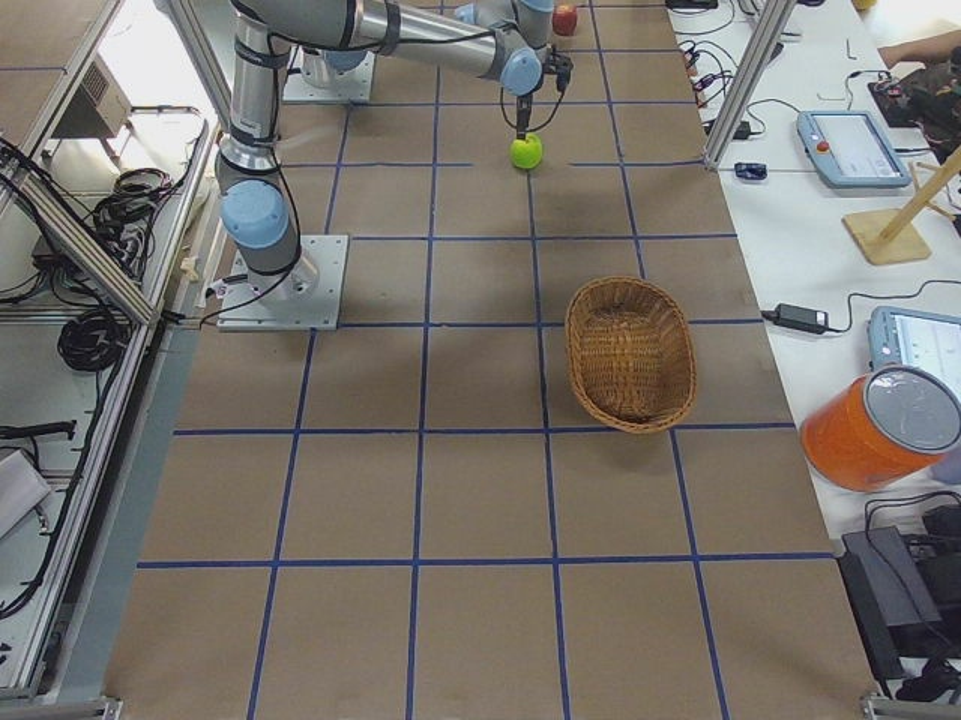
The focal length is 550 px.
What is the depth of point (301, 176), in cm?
139.8
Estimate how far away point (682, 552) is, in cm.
94.9
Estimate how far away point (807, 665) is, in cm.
86.5
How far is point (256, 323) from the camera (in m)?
1.176
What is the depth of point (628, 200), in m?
1.357
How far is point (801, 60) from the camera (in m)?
1.762
